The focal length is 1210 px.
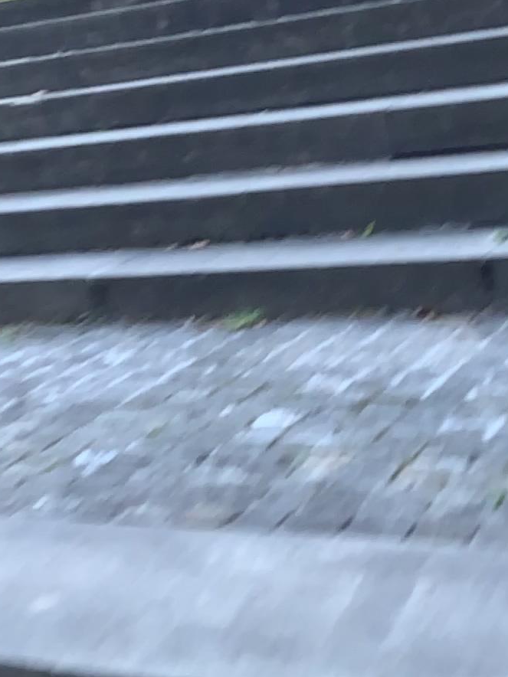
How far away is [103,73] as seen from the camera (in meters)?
4.56

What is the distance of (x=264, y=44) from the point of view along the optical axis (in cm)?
421

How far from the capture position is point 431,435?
2115mm

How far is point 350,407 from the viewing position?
237 cm

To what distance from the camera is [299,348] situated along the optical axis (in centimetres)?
291

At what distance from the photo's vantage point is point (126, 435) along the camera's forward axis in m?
2.39

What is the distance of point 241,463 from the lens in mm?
2124

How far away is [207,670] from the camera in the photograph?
145 cm

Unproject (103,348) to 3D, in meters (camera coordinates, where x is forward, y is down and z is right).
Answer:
(3.20, 0.02, -0.39)

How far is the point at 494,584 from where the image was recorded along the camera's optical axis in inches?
60.1
